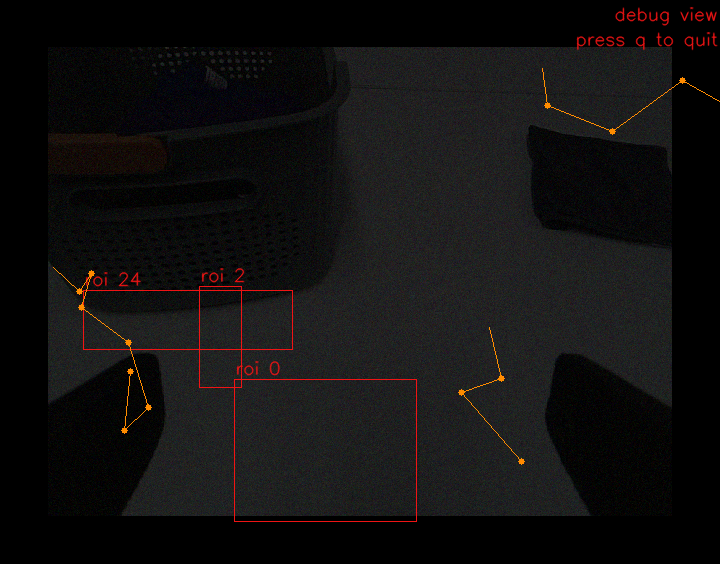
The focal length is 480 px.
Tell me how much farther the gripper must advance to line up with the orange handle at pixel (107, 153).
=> approx. 14.9 centimetres
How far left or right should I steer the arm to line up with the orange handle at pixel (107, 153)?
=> left: 12.5 centimetres
